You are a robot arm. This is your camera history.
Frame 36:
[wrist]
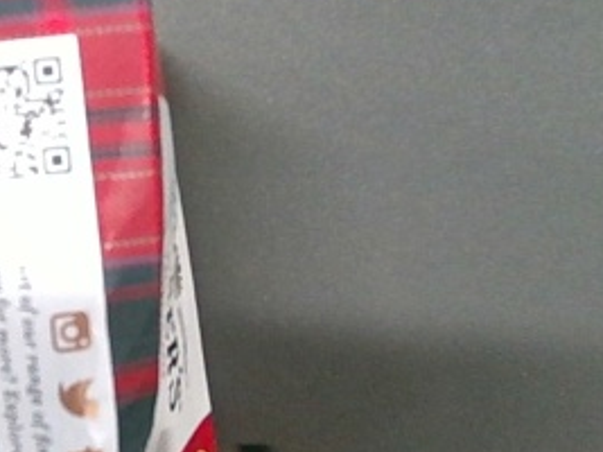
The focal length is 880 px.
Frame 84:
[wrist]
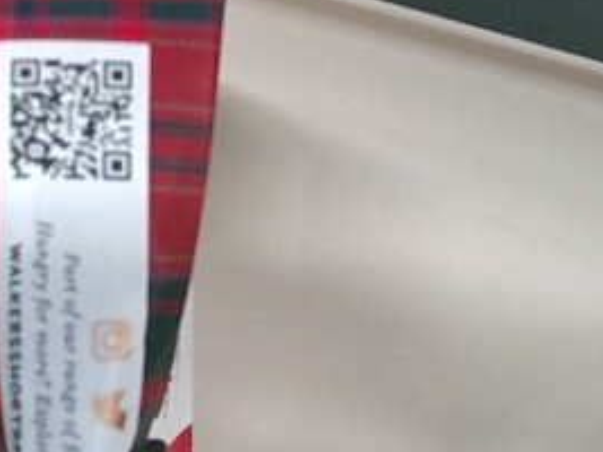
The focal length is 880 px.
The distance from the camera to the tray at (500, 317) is 25.7cm.
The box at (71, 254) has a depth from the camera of 10.0cm.
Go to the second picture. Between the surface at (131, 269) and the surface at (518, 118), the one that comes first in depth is the surface at (131, 269).
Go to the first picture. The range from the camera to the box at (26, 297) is 10.6cm.
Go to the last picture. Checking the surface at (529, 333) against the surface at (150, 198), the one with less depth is the surface at (150, 198).
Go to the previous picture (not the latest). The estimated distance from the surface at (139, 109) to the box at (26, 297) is 2.7cm.
